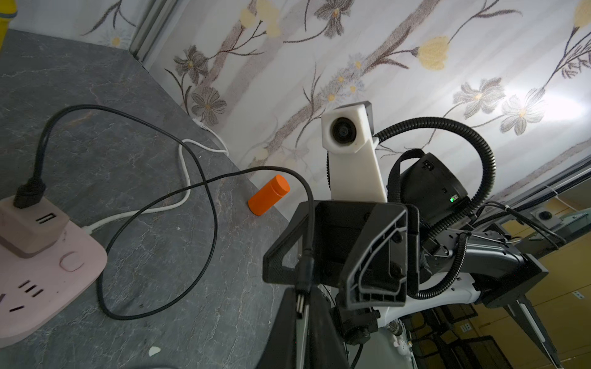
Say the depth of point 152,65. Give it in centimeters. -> 63.5
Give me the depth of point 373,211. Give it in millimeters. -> 150
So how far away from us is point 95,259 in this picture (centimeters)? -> 23.9
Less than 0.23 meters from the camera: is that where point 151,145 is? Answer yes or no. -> No.
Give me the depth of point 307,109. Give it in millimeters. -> 629
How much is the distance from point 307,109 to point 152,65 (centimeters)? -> 48.7
